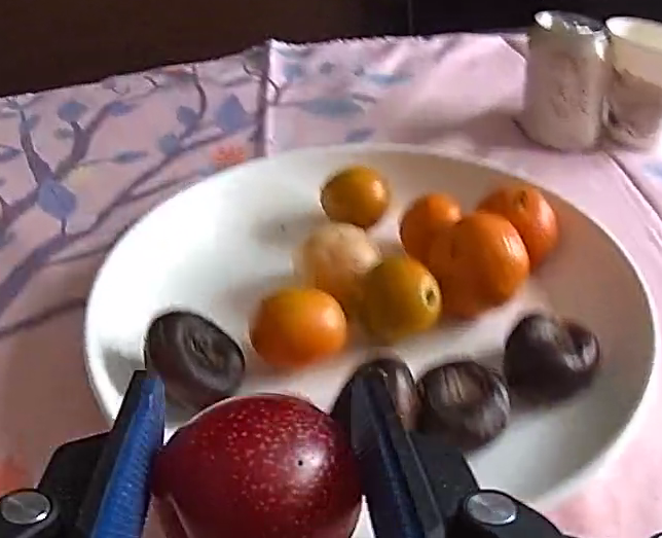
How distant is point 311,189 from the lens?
372 mm

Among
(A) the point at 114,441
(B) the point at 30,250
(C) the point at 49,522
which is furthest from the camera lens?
(B) the point at 30,250

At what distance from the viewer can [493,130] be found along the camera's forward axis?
1.525ft

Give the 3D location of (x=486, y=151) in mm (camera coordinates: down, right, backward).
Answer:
(-83, 113, -442)

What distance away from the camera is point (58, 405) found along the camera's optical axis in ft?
0.860

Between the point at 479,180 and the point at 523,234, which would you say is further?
the point at 479,180

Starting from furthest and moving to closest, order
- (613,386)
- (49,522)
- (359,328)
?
(359,328) > (613,386) > (49,522)

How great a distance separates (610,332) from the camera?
0.271 meters

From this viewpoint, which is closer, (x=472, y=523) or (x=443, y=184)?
(x=472, y=523)

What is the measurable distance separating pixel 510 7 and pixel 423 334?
1.023 m

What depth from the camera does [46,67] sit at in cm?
102.4

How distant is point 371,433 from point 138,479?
0.040 m

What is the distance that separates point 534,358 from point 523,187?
10.4 cm

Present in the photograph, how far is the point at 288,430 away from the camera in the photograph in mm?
105

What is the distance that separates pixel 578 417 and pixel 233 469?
0.619 feet

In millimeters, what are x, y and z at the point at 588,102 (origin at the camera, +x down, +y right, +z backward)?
(-116, 187, -418)

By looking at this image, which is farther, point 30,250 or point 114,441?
point 30,250

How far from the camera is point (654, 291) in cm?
31.6

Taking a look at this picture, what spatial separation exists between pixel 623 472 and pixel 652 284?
12.9cm

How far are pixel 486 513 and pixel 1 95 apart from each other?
1.180 m

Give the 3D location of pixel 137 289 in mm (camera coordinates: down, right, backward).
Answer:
(10, -92, -291)

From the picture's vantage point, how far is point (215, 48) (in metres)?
1.091

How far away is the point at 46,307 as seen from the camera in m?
0.313
